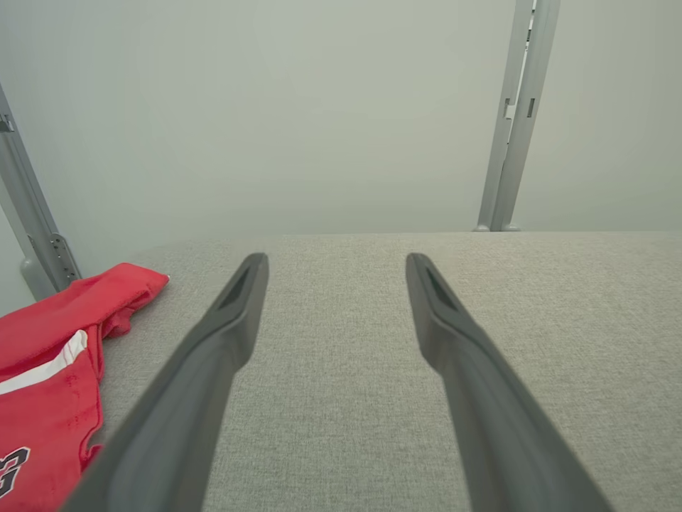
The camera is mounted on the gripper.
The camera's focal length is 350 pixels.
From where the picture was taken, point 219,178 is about 71.5 centimeters away.
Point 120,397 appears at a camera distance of 23.9 centimeters.
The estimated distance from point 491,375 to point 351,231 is 71.7 centimeters.
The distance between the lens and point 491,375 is 6.8 centimeters.
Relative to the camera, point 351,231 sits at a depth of 78.1 centimeters.
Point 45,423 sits 21.0 centimeters from the camera.
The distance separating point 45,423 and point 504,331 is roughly 33.6 centimeters.
